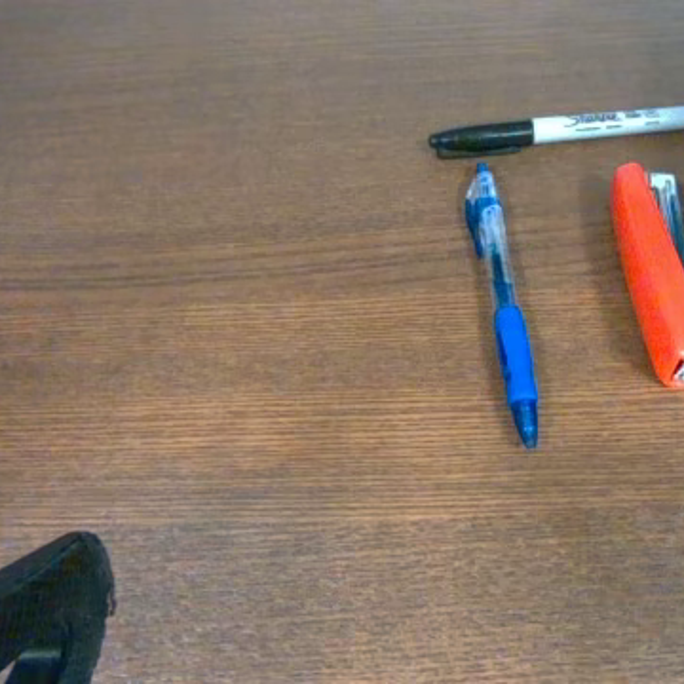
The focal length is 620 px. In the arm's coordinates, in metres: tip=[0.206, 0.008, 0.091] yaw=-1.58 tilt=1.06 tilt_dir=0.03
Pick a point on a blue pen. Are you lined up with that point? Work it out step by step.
Blue pen: pixel (485, 215)
Where the gripper would land, going straight down: (435, 660)
Gap right in the picture ~ 0.023 m
Gap up in the picture ~ 0.174 m
Picture right, in the arm's axes = (cos(yaw), sin(yaw)) = (cos(-1.58), sin(-1.58)) = (-0.009, -1.000)
Picture up, in the arm's axes = (-sin(yaw), cos(yaw)) = (1.000, -0.009)
Move = gap right * picture right + gap up * picture up = 0.023 * (-0.009, -1.000) + 0.174 * (1.000, -0.009) = (0.174, -0.025) m
New position = tip + move = (0.206, 0.008) + (0.174, -0.025) = (0.380, -0.017) m
Distance to move = sqrt(0.174**2 + (-0.025)**2) = 0.176 m
Lined up (within 0.02 m)? 0.176 >= 0.02, so no
